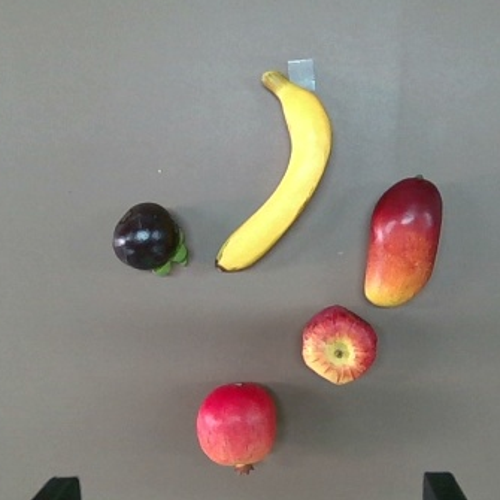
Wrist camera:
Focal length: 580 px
Q: gripper aperture needed for the apple at pixel (339, 341)? Reply in plain English.
A: roughly 6.7 cm
Q: Set the gripper width for the pomegranate: how wide is it? Reply in plain English.
A: About 7.2 cm across.
Q: Distance between the banana at pixel (255, 236) and the pomegranate at pixel (236, 426) please
Reply in plain English.
A: ~17.2 cm
